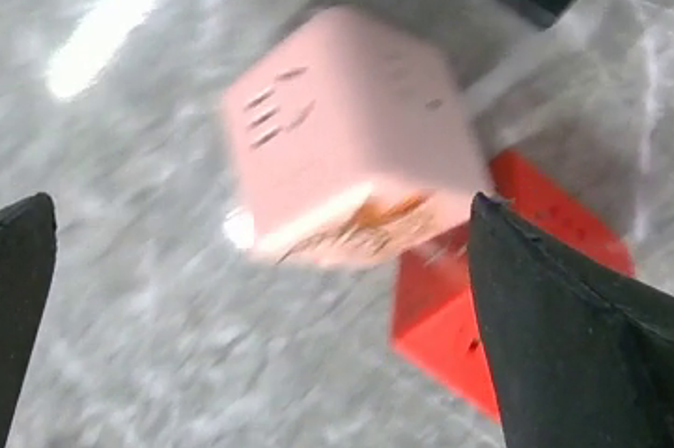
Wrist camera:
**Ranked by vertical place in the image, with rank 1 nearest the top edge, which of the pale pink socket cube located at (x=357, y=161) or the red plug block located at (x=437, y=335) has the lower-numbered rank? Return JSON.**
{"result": "the pale pink socket cube"}

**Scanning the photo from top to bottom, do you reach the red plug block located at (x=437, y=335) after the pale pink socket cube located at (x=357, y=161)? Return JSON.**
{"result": "yes"}

